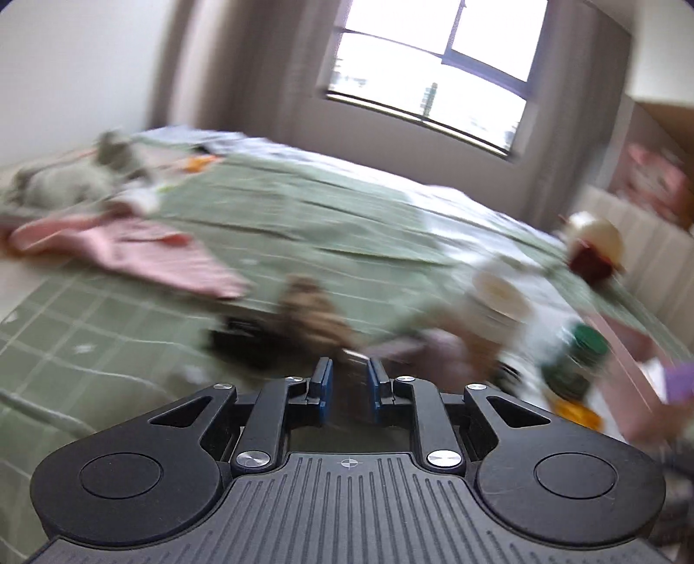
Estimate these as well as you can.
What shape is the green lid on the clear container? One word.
Round

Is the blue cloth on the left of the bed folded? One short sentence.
The cloth on the left is pink, not blue, and it lies loosely spread rather than neatly folded.

Which is closest to the camera between the spot at (x=328, y=518) and the pink cloth near (x=143, y=251)? Tell me briefly.
Going with the spot at (x=328, y=518).

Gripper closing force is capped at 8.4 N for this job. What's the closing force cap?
8.4 N

From where the camera stands, is the spot at (x=595, y=95) or the spot at (x=604, y=307) closer? Tell me briefly.
The spot at (x=604, y=307), by the look of it.

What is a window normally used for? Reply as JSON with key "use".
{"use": "letting in light and air"}

Of the spot at (x=238, y=96) and the spot at (x=128, y=303), which has the smaller depth? Tell me briefly.
That would be the spot at (x=128, y=303).

What is the depth value of the spot at (x=533, y=220)? Tell me briefly.
That's 199.5 cm.

